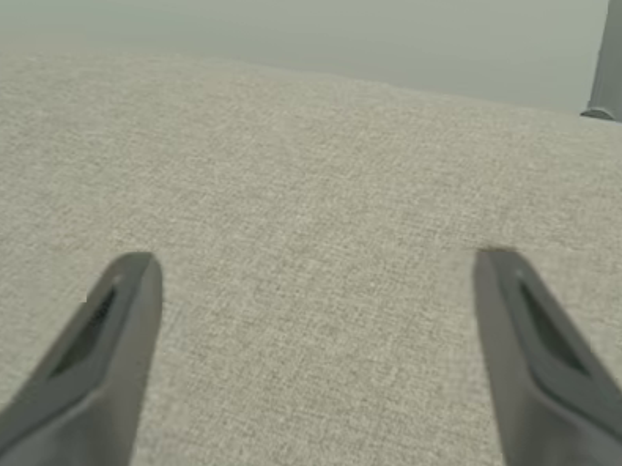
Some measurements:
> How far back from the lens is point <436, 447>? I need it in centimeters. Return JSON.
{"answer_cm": 22.0}
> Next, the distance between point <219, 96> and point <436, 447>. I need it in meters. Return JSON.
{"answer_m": 0.254}
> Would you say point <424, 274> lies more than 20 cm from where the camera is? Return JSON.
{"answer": true}
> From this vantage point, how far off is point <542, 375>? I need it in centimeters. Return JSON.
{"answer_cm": 8.3}
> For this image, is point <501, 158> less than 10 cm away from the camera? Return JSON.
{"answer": false}
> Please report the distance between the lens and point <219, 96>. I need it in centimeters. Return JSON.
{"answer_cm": 41.8}
